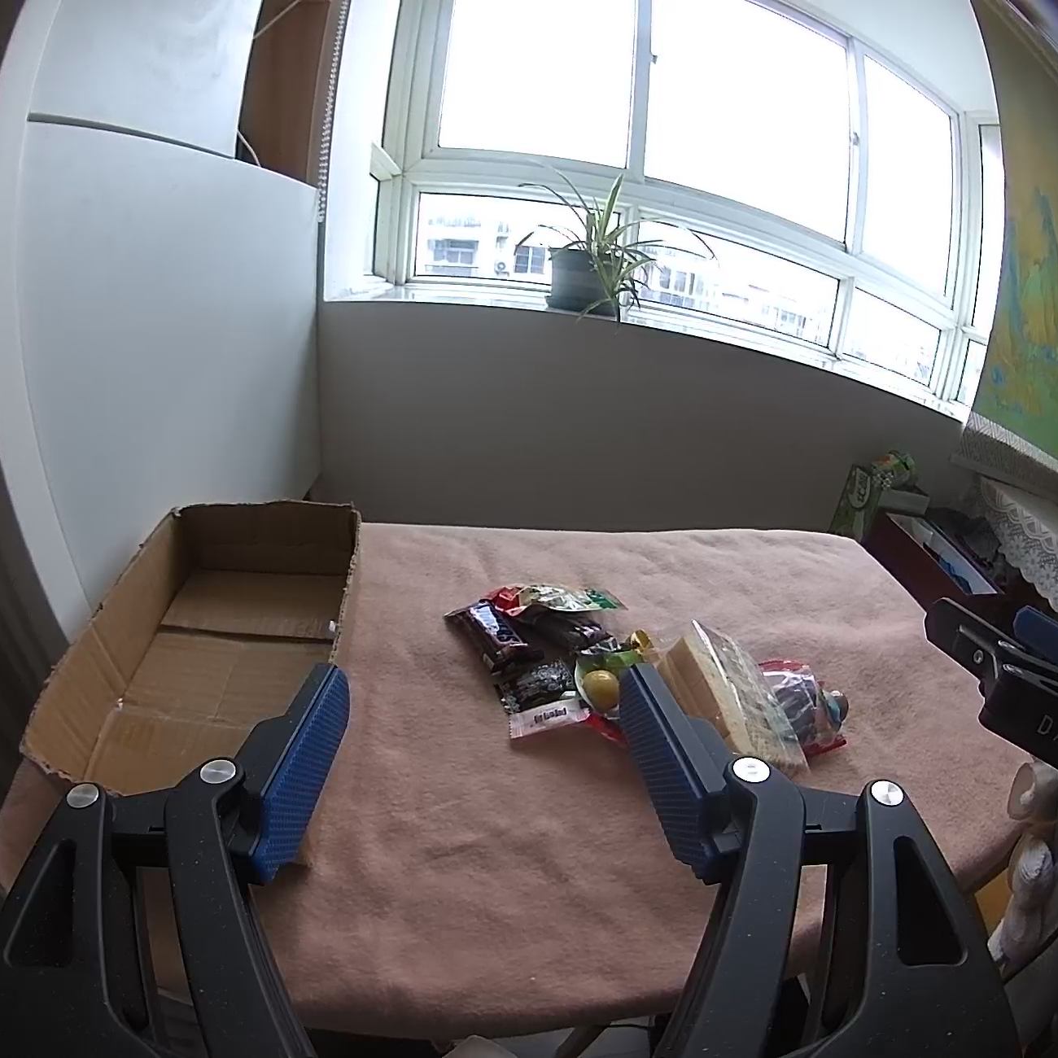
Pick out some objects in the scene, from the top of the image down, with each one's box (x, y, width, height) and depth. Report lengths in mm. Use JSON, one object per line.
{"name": "potted green plant", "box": [517, 170, 145, 152], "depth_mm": 689}
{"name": "green box", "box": [829, 465, 54, 76], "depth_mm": 859}
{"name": "brown cardboard box", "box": [21, 501, 339, 293], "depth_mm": 330}
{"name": "dark snack packet", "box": [446, 601, 98, 72], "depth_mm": 329}
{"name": "dark snack packet", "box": [516, 606, 94, 47], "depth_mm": 337}
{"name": "bread in plastic bag", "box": [654, 620, 155, 158], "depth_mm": 261}
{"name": "green snack packet", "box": [578, 640, 65, 33], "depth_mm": 323}
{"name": "dark snack packet", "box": [496, 660, 79, 55], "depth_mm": 313}

